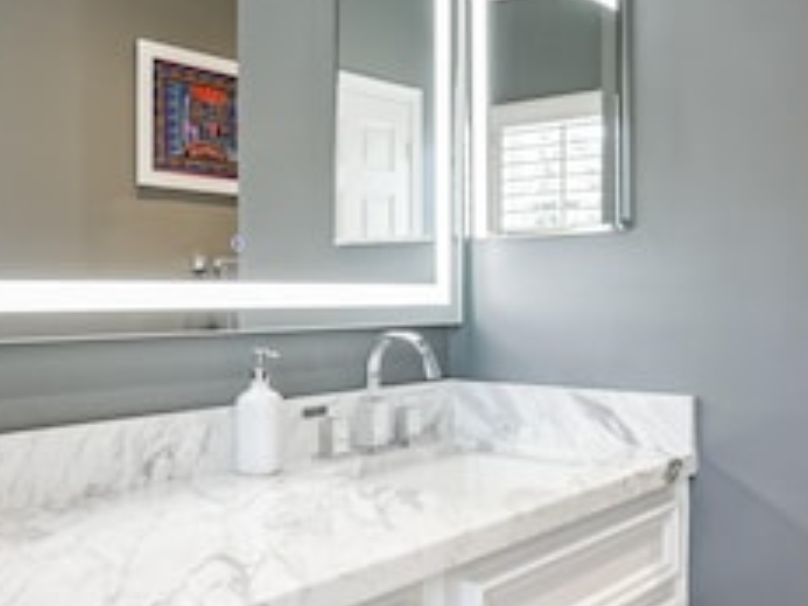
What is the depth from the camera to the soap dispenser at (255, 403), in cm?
158.7
